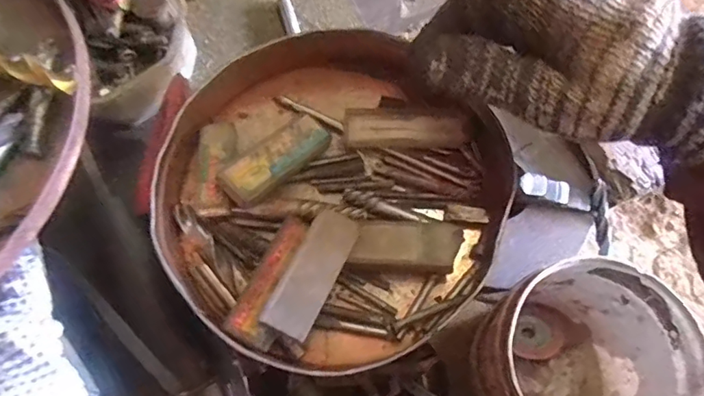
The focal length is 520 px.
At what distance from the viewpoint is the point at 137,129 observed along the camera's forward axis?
36.6 centimetres

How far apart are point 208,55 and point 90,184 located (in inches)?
5.61

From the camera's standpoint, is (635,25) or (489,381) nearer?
(635,25)

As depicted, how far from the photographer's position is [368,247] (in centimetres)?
31.0

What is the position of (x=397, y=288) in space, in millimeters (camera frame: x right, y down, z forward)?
(28, 56, 318)

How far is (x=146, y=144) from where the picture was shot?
37.0 centimetres

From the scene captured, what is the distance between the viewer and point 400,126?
1.108 feet

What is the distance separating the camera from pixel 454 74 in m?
0.257

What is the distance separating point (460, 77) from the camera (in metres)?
0.257

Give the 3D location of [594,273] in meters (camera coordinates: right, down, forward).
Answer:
(0.259, 0.080, 0.551)

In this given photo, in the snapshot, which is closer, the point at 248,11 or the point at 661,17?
the point at 661,17

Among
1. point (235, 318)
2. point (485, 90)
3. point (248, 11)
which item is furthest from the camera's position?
point (248, 11)

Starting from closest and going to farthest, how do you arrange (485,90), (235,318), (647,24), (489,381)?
(647,24) → (485,90) → (235,318) → (489,381)

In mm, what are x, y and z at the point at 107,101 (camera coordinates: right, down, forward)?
(-168, -66, 354)

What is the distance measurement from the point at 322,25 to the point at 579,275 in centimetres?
38.1

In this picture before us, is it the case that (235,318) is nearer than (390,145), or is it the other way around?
(235,318)

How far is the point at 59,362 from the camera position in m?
0.231

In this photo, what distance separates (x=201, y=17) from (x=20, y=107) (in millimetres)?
228

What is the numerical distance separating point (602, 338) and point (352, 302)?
1.485 ft

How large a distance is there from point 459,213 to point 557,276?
315mm

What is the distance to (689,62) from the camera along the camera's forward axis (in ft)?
0.742

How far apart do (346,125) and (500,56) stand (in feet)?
0.401

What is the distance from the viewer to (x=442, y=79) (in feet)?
0.842
